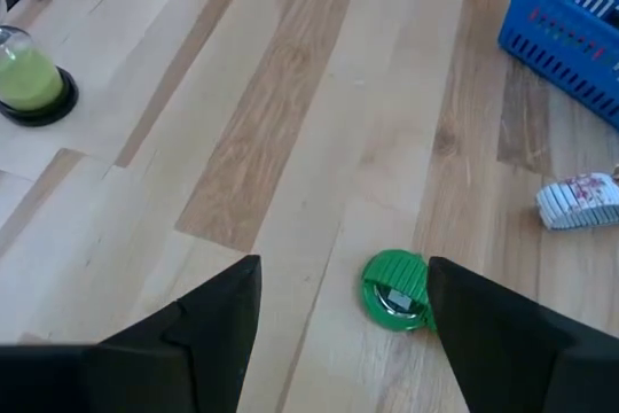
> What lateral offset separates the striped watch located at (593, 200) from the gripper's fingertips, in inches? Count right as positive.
+5.6
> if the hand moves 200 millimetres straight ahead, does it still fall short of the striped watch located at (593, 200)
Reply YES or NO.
NO.
